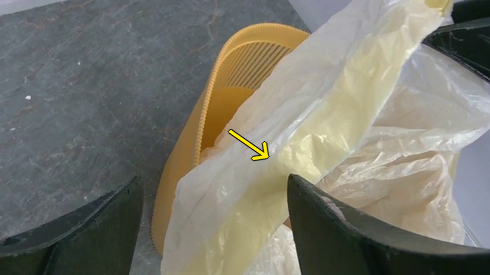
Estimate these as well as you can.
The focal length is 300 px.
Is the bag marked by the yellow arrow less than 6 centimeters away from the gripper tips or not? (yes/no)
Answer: yes
